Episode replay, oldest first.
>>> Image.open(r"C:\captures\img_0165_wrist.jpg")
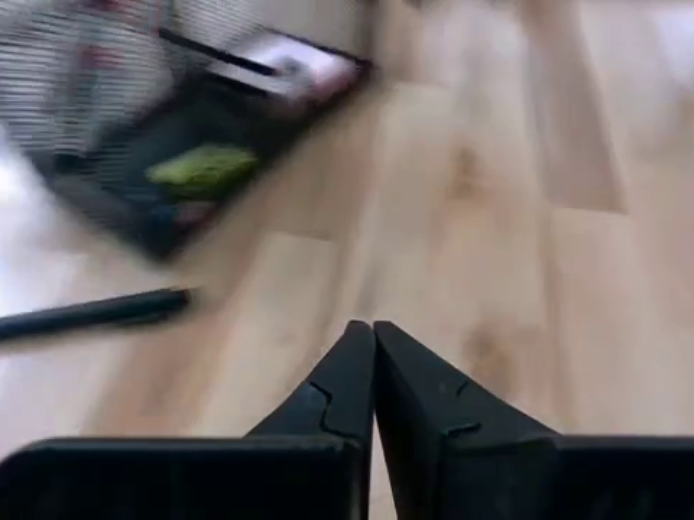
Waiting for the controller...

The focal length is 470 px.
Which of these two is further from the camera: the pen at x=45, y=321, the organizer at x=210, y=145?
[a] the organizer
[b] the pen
a
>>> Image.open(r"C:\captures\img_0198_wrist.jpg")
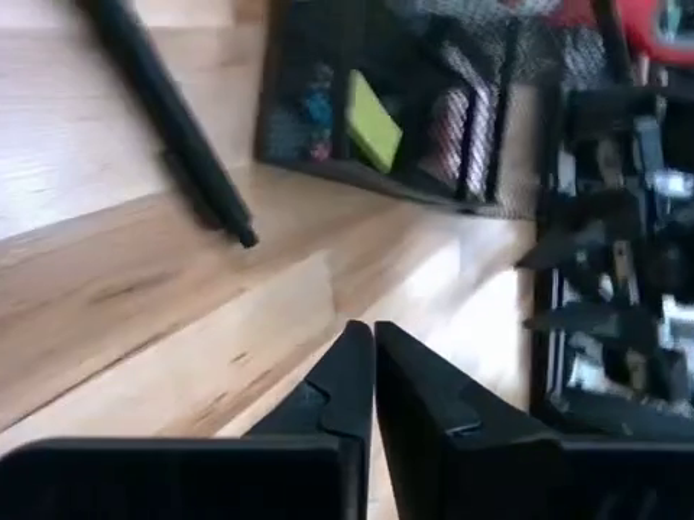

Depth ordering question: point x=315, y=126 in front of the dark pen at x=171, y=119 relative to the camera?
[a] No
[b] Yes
a
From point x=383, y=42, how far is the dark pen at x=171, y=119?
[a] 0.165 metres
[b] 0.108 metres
b
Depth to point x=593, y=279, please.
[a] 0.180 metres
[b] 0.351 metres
b
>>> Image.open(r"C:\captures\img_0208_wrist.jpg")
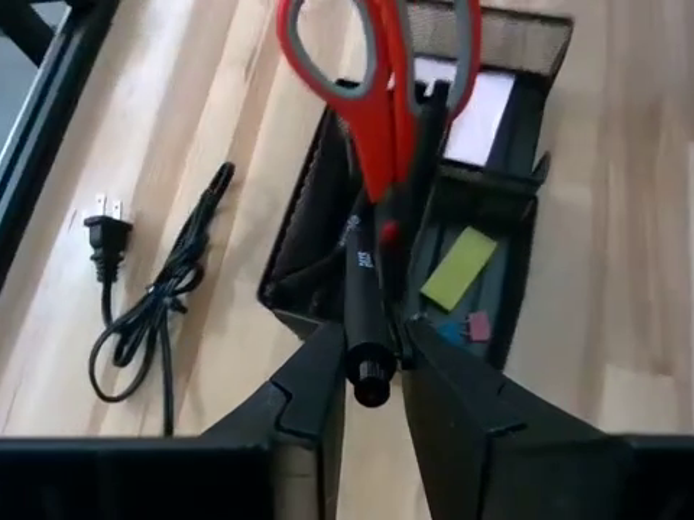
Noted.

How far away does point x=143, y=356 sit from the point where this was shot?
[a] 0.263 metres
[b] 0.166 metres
a
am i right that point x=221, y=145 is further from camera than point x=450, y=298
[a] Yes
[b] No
a
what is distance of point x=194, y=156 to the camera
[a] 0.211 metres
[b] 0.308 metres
b
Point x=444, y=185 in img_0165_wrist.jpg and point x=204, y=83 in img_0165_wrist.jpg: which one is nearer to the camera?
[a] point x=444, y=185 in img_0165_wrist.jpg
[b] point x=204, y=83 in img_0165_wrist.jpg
a
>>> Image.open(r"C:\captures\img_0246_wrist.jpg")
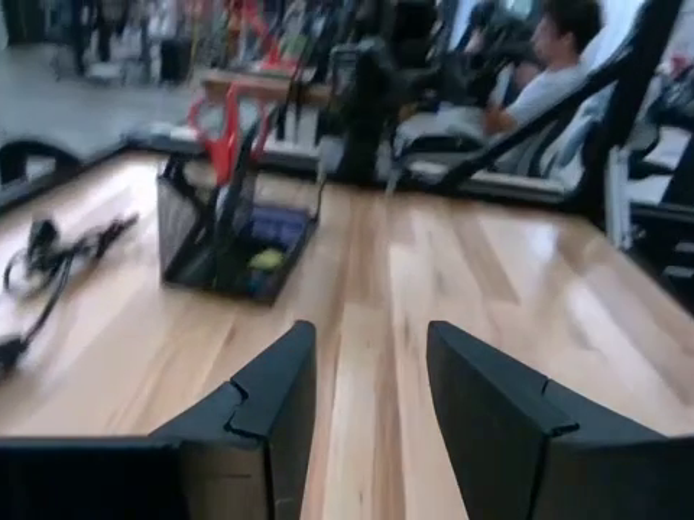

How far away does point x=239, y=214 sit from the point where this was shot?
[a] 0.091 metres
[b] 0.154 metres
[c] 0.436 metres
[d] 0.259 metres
c
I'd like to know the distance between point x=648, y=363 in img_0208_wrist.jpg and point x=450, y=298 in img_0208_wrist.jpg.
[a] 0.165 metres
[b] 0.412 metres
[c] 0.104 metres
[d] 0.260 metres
c
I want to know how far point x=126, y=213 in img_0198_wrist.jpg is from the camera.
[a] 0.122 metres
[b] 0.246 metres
a
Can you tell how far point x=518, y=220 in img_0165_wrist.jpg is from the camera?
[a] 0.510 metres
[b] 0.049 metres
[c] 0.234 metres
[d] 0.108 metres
c
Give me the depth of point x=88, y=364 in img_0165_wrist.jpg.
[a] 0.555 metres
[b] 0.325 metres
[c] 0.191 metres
c
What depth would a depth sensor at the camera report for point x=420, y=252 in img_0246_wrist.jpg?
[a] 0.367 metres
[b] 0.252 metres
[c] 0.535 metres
c
